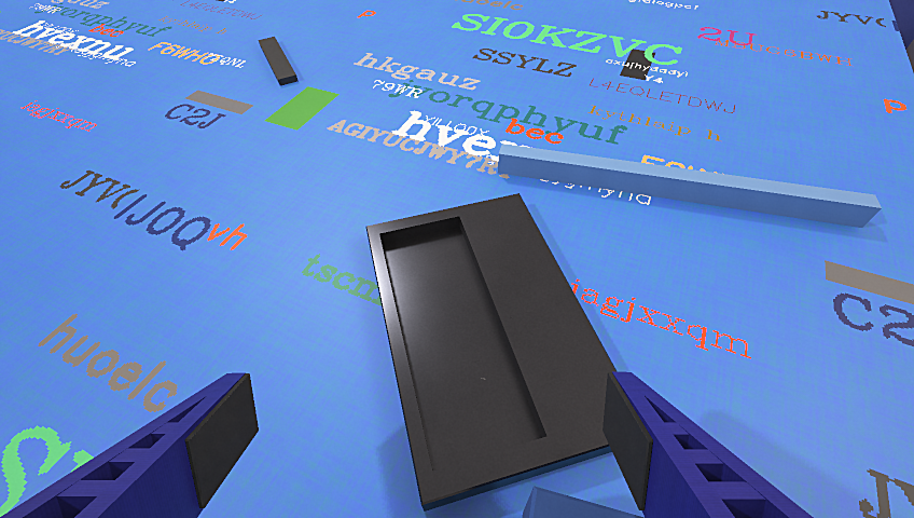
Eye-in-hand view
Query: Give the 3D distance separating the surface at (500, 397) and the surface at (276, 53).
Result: 284 mm
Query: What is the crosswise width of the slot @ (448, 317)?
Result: 35 mm
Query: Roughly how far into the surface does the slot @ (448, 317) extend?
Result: 7 mm
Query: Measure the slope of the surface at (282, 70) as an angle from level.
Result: 0°
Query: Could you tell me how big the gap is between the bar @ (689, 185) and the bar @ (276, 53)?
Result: 156 mm
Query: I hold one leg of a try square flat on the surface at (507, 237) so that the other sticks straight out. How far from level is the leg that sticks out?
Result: 90°
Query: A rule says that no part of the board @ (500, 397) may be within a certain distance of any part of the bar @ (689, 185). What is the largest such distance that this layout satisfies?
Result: 22 mm
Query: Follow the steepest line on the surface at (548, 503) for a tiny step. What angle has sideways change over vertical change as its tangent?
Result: 90°
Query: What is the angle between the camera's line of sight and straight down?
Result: 40°
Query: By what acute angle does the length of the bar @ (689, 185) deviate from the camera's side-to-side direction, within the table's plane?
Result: 15°
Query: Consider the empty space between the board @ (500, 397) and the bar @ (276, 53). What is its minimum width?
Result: 156 mm
